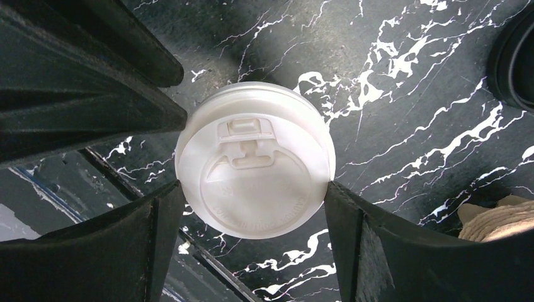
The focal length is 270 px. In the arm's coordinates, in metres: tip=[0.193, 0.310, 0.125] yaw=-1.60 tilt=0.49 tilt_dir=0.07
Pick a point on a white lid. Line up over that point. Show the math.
White lid: at (255, 160)
Going straight down, the gripper lands at: (253, 186)
Gap right in the image ≈ 0.002 m
Gap up in the image ≈ 0.018 m
Image right, in the arm's axes = (cos(yaw), sin(yaw)) = (cos(-1.60), sin(-1.60)) = (-0.029, -1.000)
Image up, in the arm's axes = (-sin(yaw), cos(yaw)) = (1.000, -0.029)
Move = gap right × image right + gap up × image up = 0.002 × (-0.029, -1.000) + 0.018 × (1.000, -0.029) = (0.018, -0.003) m
Target = tip + move = (0.193, 0.310) + (0.018, -0.003) = (0.211, 0.307) m
Length of the move = √(0.018² + (-0.003)²) = 0.018 m
Lined up before moving (within 0.02 m)? 0.018 < 0.02, so yes
